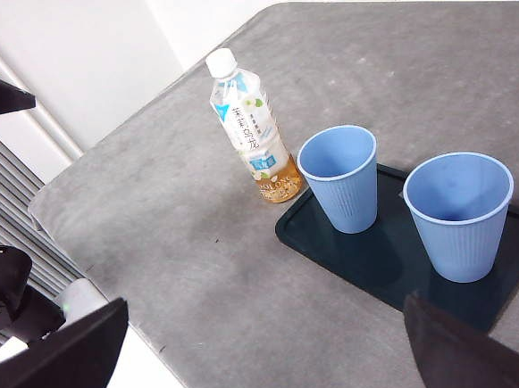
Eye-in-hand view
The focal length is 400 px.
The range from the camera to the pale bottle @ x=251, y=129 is 45.6 centimeters.
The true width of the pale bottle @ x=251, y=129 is 5.8 centimeters.
